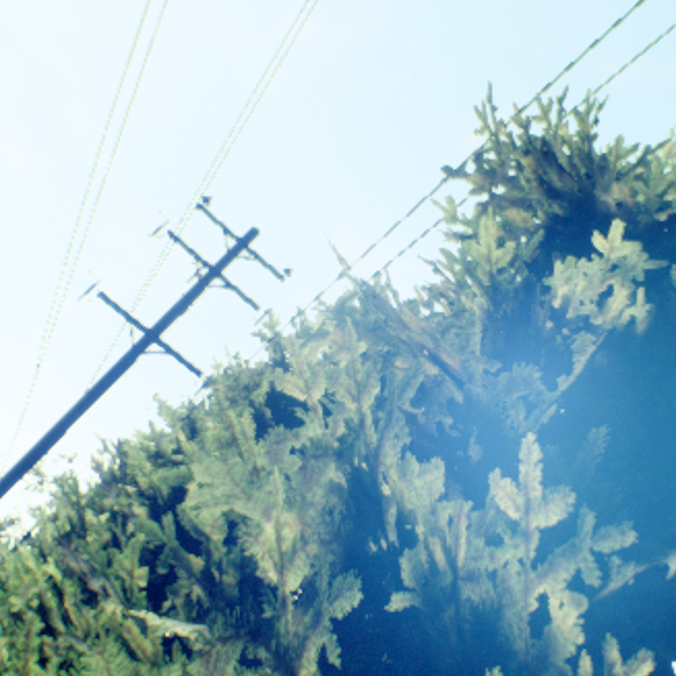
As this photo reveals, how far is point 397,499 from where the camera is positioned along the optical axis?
2010 mm

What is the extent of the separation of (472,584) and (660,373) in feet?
5.68

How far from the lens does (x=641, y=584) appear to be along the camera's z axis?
2.84m

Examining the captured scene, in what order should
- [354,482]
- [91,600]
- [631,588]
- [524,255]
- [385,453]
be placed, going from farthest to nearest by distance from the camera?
[91,600] → [524,255] → [631,588] → [354,482] → [385,453]

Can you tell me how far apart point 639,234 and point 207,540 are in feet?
9.04

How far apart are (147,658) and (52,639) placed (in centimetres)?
548

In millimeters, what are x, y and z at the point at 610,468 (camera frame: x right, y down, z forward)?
(1394, 663, 3210)

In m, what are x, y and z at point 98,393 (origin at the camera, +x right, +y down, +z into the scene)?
(-3.57, 0.86, 10.53)

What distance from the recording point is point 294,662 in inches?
67.6

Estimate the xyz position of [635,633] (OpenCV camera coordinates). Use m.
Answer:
(1.01, 1.00, 2.11)

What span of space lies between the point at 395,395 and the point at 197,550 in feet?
21.3

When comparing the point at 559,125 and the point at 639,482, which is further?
the point at 559,125

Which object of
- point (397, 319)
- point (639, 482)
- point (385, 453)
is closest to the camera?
point (385, 453)

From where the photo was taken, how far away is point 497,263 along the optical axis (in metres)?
3.08

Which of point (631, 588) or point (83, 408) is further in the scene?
point (83, 408)

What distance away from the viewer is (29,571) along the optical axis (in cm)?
794

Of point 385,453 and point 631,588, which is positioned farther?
point 631,588

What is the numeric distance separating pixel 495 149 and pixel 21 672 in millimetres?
3833

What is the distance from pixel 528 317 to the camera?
3.09 meters

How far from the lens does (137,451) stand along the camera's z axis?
8.36 meters

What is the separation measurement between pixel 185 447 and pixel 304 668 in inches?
269

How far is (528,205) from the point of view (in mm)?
4297

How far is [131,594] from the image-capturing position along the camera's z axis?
2.91 m
